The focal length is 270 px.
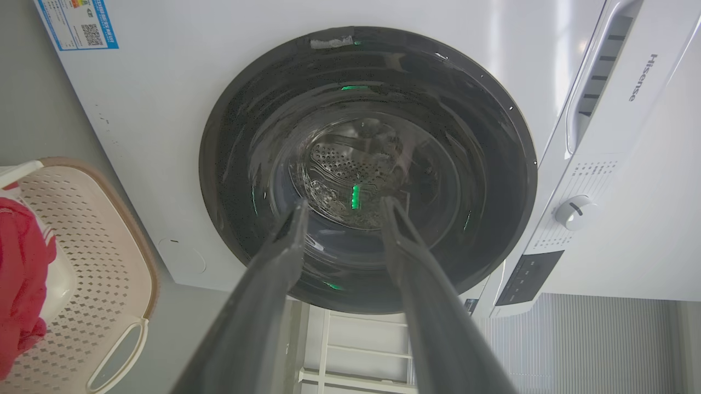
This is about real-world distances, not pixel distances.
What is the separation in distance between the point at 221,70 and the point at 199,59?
0.035m

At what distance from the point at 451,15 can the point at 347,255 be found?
0.431 metres

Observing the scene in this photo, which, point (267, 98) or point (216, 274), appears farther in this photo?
point (216, 274)

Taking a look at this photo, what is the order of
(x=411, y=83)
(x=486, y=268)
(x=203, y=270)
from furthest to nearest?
(x=203, y=270), (x=486, y=268), (x=411, y=83)

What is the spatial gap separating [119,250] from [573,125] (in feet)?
2.332

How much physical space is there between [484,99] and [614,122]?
19.6 cm

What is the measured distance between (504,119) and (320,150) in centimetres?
28.6

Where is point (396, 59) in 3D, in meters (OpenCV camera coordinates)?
(0.055, -0.153, 0.321)

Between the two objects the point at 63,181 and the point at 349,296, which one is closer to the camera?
the point at 63,181

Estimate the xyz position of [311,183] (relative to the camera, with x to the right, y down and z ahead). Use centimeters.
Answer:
(-7.3, -0.9, 51.9)

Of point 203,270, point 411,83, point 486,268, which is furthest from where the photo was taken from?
point 203,270

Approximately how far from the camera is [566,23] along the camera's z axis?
0.299 m

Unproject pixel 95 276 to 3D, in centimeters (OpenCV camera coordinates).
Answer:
(-44.2, 15.4, 44.6)

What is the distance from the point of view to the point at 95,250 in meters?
0.424

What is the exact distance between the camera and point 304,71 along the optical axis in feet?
1.106

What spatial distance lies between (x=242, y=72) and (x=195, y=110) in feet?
0.425

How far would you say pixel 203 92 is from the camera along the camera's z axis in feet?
1.322

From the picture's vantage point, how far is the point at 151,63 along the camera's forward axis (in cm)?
39.3

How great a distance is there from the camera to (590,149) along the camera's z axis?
374 millimetres

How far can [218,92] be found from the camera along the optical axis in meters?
0.399

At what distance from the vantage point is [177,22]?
1.175 ft

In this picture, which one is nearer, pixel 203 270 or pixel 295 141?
pixel 295 141

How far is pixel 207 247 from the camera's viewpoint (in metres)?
0.580
